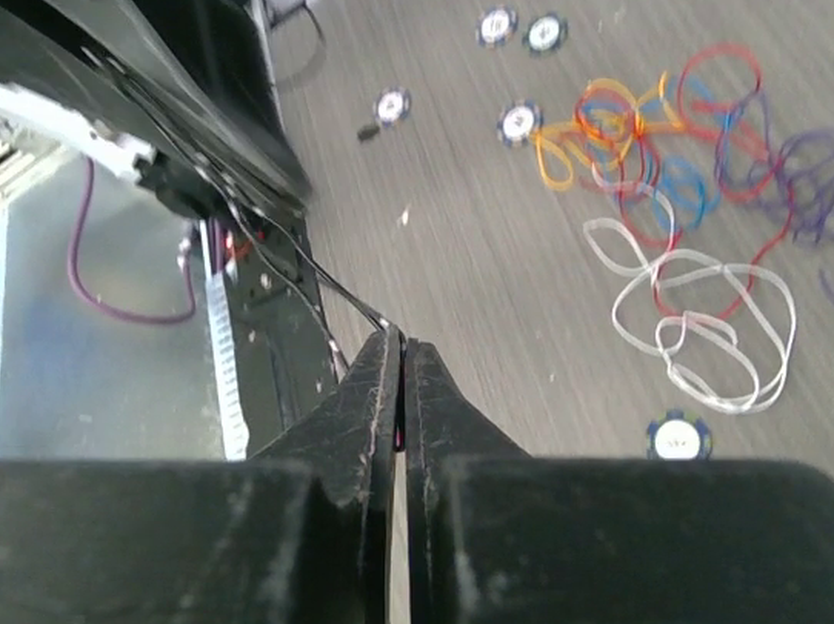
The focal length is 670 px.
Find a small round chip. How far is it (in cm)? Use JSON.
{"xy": [677, 432], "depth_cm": 42.3}
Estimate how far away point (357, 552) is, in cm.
5.2
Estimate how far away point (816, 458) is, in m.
0.39
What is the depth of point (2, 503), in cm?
3.3
